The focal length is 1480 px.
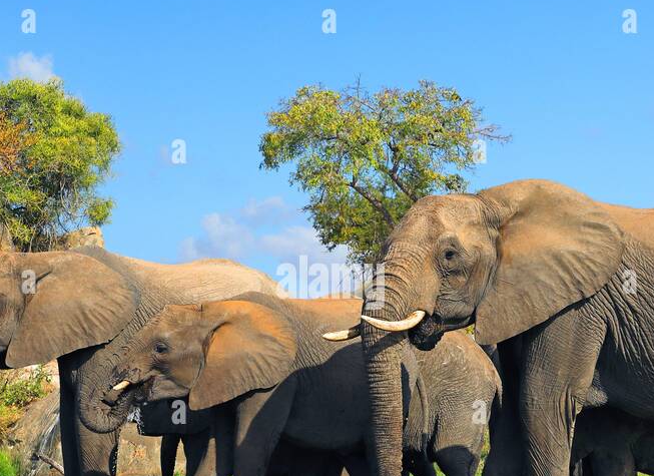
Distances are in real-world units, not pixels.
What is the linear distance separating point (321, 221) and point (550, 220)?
4397cm

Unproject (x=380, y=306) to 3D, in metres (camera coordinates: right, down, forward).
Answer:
(0.46, 0.59, 12.86)

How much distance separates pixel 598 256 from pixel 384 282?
195 centimetres

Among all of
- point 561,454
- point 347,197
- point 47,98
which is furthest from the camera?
point 47,98

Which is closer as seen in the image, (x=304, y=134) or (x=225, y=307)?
(x=225, y=307)

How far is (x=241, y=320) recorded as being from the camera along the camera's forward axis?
14.7 meters

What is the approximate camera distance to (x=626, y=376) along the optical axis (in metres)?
13.2

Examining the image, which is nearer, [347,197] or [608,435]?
[608,435]

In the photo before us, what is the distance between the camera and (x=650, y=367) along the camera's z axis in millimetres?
13150

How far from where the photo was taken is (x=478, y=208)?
13.5m

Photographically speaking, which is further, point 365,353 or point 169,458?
point 169,458

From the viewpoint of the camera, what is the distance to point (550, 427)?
41.9 feet

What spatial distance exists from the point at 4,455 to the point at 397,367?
41.6 ft

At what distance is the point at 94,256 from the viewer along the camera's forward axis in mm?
16369

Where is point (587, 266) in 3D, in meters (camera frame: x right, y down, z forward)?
(2.30, 0.25, 13.07)

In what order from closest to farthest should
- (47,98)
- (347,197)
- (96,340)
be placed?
(96,340)
(347,197)
(47,98)

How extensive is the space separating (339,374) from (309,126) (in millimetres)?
41626

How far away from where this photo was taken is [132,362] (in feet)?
47.7

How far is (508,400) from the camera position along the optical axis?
14.0 meters

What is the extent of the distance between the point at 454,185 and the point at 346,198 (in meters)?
4.32

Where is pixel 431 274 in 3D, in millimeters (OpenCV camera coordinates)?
(918, 318, 13011)

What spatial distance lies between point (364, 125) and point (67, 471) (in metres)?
39.8

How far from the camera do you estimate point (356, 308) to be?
16.1 m
